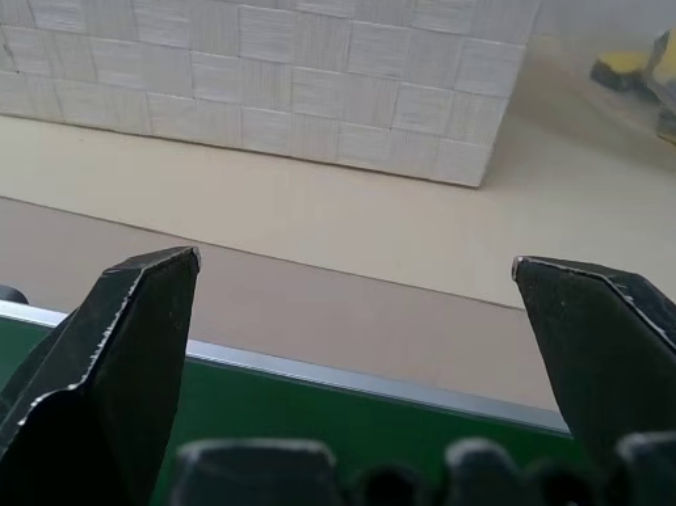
* **the surface at (364, 36) distance from lens:** 0.26 m
* **proximity winner the surface at (162, 237) vs the surface at (141, 342):** The surface at (141, 342)
* **front-most of the surface at (500, 110), the surface at (537, 336):** The surface at (537, 336)
* **greater camera distance (the surface at (328, 272), the surface at (103, 338)):** The surface at (328, 272)
